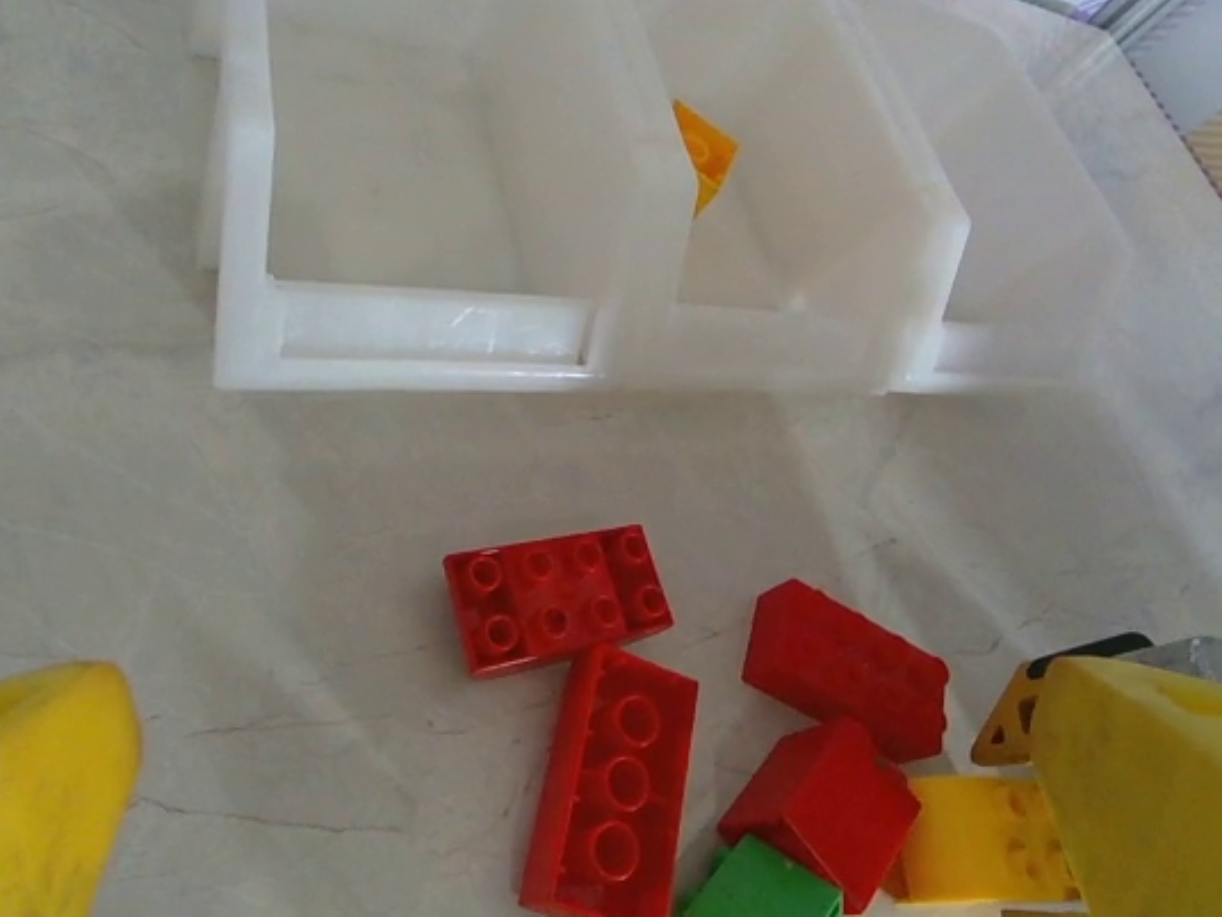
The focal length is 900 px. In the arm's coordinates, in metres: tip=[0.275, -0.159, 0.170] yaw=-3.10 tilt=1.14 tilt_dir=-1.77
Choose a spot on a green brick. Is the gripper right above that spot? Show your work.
Green brick: pixel (753, 881)
Going straight down, the gripper lands at: (282, 878)
Offset right in the picture ~ 0.116 m
Offset up in the picture ~ 0.002 m
Picture right, in the arm's axes = (cos(yaw), sin(yaw)) = (cos(-3.10), sin(-3.10)) = (-0.999, -0.042)
Picture up, in the arm's axes = (-sin(yaw), cos(yaw)) = (0.042, -0.999)
Move = offset right * picture right + offset up * picture up = 0.116 * (-0.999, -0.042) + 0.002 * (0.042, -0.999) = (-0.116, -0.007) m
New position = tip + move = (0.275, -0.159) + (-0.116, -0.007) = (0.159, -0.166) m
Distance to move = sqrt((-0.116)**2 + (-0.007)**2) = 0.116 m
Lined up (within 0.02 m)? 0.116 >= 0.02, so no
